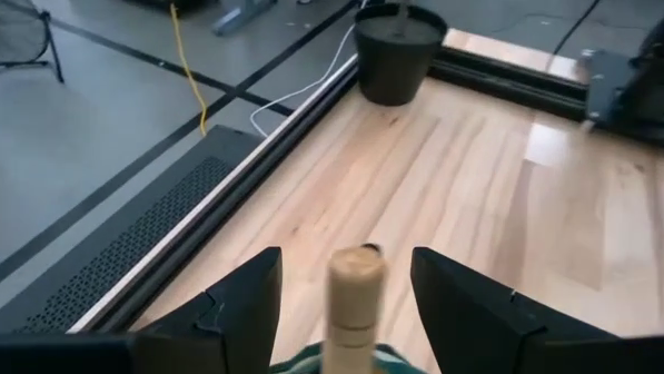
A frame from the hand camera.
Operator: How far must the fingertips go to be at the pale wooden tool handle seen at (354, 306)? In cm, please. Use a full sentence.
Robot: Measured at the fingertips, my distance to the pale wooden tool handle seen at (354, 306) is 1.2 centimetres.
